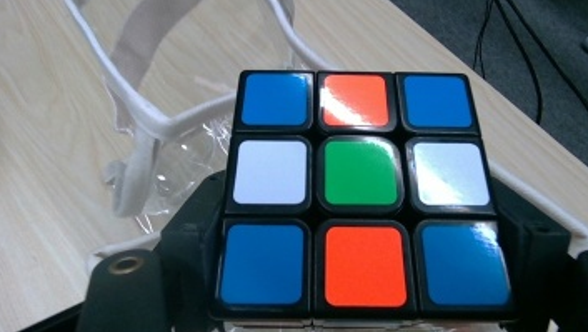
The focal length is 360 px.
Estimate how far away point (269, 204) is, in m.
0.076
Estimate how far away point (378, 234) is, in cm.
7.3
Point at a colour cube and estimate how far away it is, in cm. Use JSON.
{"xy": [358, 226], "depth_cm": 7.3}
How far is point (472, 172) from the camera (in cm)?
8.0
